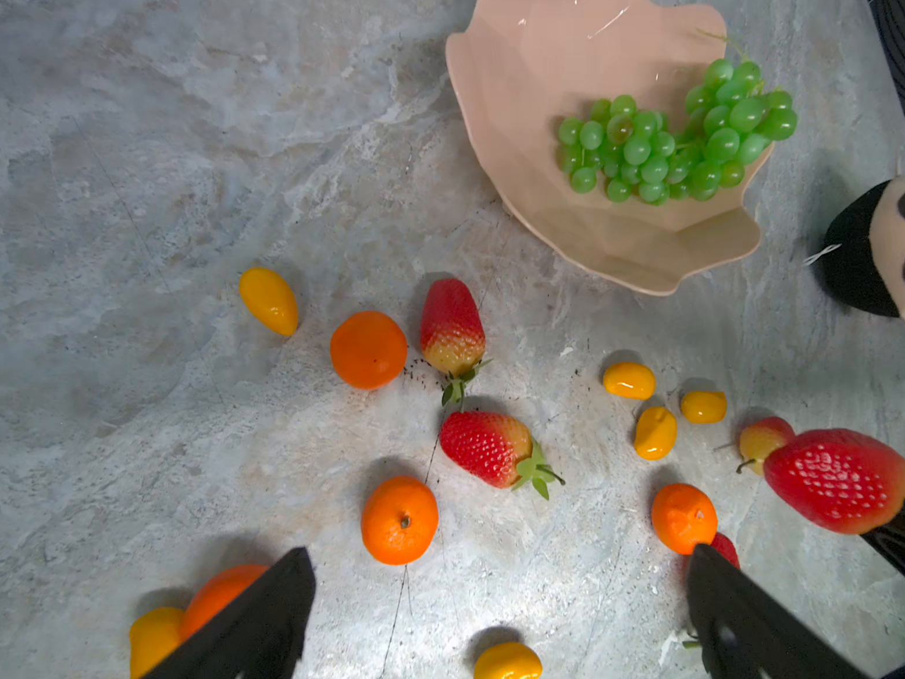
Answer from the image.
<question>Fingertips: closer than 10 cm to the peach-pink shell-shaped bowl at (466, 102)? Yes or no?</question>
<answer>no</answer>
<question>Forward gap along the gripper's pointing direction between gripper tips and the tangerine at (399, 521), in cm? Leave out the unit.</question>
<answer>8.2</answer>
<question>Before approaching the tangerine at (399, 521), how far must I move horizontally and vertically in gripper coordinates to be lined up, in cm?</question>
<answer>5.4 to the left, 8.7 down</answer>
